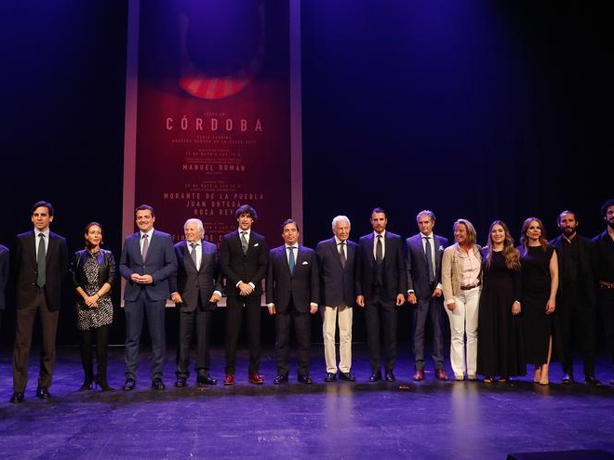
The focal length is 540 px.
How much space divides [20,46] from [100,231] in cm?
385

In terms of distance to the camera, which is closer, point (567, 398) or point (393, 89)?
point (567, 398)

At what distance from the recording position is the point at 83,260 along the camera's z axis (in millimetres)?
4150

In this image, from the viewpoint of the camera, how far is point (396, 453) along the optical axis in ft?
8.76

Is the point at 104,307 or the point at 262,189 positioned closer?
the point at 104,307

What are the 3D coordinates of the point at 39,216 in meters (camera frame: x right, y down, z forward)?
(-2.00, -0.10, 3.94)

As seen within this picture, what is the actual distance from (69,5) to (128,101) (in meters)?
1.64

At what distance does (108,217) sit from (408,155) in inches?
158

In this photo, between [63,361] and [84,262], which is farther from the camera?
[63,361]

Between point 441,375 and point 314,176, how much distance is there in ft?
10.7

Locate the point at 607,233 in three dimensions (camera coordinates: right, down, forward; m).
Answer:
(2.65, 0.03, 4.92)

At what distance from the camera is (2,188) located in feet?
21.2

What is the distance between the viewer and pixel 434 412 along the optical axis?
3548mm

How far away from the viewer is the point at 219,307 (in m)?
6.62

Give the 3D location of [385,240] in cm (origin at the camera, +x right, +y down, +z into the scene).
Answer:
(70, 9, 485)

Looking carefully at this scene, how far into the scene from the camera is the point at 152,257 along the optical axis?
4327 mm

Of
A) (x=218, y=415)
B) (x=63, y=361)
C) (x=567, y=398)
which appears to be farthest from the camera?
(x=63, y=361)

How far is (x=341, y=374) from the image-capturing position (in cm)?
474

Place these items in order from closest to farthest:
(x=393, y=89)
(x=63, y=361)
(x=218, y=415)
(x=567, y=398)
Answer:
(x=218, y=415)
(x=567, y=398)
(x=63, y=361)
(x=393, y=89)

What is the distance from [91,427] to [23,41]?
5441 millimetres

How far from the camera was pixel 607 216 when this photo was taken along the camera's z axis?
4.90 meters

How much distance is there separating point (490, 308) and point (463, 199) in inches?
117

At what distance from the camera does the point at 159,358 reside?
4303 millimetres
